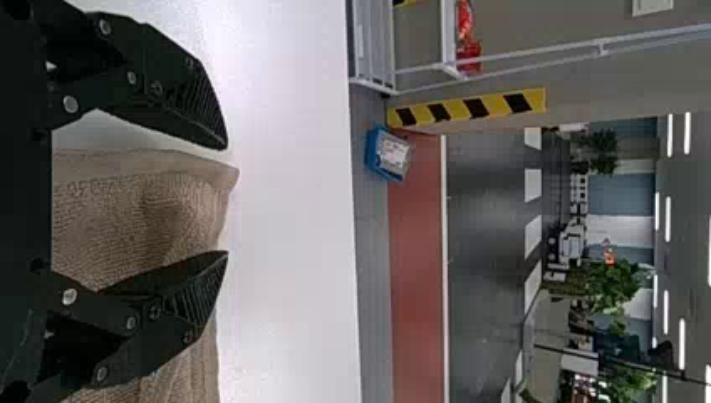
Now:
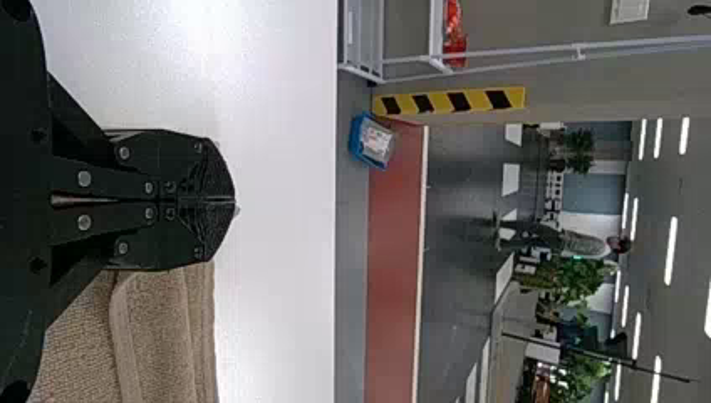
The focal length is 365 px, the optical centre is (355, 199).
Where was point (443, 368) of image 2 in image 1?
[475, 385]
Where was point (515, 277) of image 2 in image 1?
[544, 286]
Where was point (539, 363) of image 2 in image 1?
[576, 375]
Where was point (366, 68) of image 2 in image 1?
[378, 80]
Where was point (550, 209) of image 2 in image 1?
[576, 213]
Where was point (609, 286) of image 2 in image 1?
[646, 291]
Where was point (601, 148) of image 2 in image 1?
[626, 147]
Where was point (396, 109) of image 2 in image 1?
[412, 120]
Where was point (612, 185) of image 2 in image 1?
[641, 185]
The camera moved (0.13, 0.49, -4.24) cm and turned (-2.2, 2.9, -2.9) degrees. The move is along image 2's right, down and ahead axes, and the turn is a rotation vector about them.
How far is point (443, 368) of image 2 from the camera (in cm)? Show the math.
Same point in image 1: (475, 385)
Lens distortion: small
Without the rotation = (475, 385) rotated by (2.2, -2.9, 2.9) degrees = (444, 370)
Disparity in y = 370 - 368 = 2 px, too small to triangulate
Depth by eye ≈ 382.7 cm
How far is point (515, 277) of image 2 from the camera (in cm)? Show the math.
Same point in image 1: (544, 286)
Lens distortion: small
Without the rotation = (544, 286) rotated by (2.2, -2.9, 2.9) degrees = (516, 278)
Disparity in x = 516 - 515 = 1 px, too small to triangulate
Depth by eye ≈ 779.4 cm
